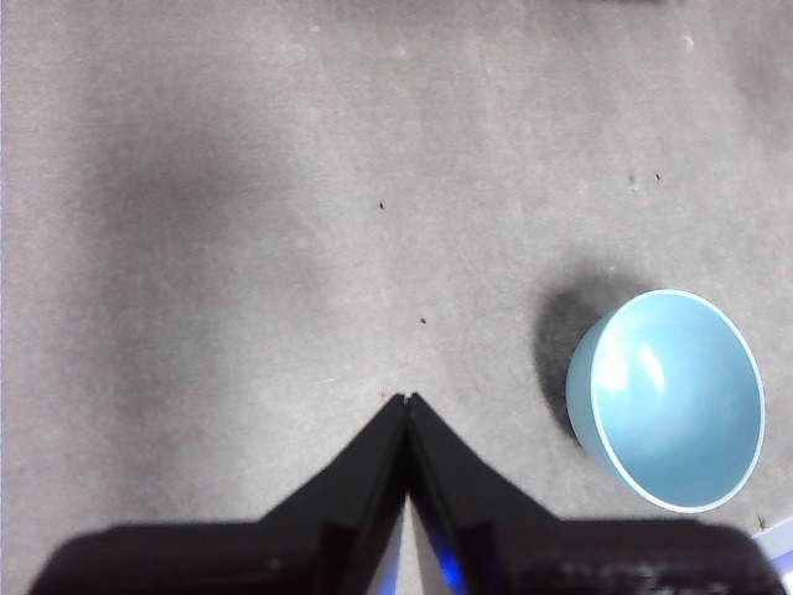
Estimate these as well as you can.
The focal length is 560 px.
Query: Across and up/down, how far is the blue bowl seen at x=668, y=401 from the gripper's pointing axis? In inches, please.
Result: right by 6.6 inches and down by 4.7 inches
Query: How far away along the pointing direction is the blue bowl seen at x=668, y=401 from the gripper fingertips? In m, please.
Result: 0.213 metres
